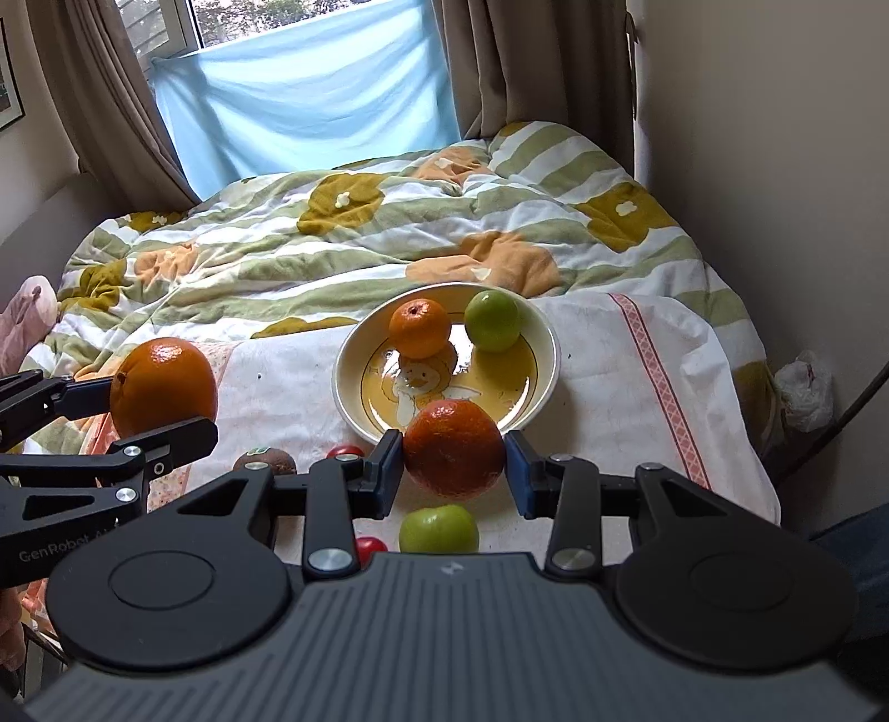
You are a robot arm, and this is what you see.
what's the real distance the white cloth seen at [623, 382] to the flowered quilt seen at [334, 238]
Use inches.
31
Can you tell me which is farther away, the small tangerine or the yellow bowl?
yellow bowl
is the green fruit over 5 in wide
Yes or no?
No
